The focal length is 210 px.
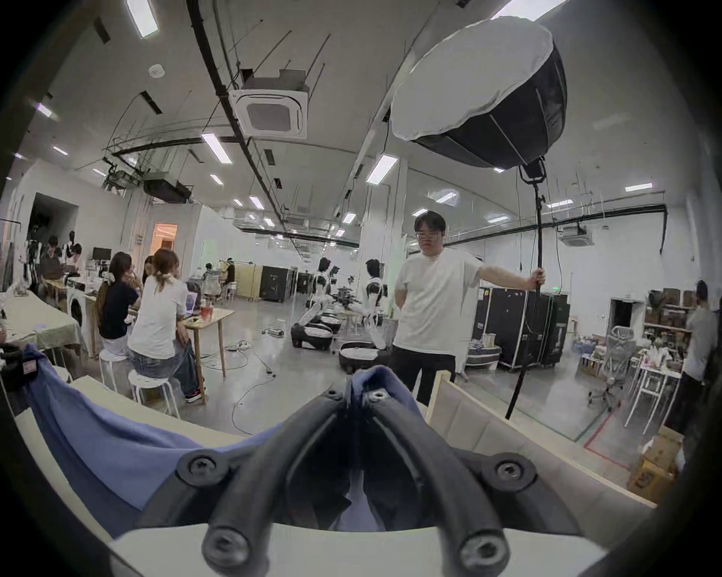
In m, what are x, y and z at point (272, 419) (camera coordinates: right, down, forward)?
(-0.723, 1.064, 1.440)

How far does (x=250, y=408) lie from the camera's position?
4.888 ft

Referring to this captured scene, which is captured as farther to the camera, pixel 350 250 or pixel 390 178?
pixel 350 250

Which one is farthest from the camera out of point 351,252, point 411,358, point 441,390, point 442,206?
point 351,252

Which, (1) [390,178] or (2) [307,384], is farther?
(1) [390,178]

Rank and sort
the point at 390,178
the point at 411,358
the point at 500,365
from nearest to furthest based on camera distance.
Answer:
the point at 411,358, the point at 500,365, the point at 390,178

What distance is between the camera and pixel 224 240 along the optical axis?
6287 mm

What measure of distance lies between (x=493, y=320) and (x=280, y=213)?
785.5 centimetres

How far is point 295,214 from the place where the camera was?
26.349 ft

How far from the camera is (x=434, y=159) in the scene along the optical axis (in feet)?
16.301

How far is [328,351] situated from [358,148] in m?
5.190

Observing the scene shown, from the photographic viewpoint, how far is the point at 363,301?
2.733 metres

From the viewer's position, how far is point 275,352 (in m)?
2.945

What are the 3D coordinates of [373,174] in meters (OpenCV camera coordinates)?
(0.241, -2.269, 3.856)

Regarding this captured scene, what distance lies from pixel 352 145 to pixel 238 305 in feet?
18.642

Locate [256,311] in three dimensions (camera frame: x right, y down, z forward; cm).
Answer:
(-296.1, 63.4, 554.1)

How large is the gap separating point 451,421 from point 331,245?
729.2 cm

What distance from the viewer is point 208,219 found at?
17.628 feet

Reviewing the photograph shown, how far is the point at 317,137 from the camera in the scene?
4717 millimetres

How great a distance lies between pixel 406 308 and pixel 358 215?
6.088 m

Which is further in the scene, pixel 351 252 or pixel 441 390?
pixel 351 252

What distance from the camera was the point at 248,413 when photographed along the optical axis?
4.630 feet

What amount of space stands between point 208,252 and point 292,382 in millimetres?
5753
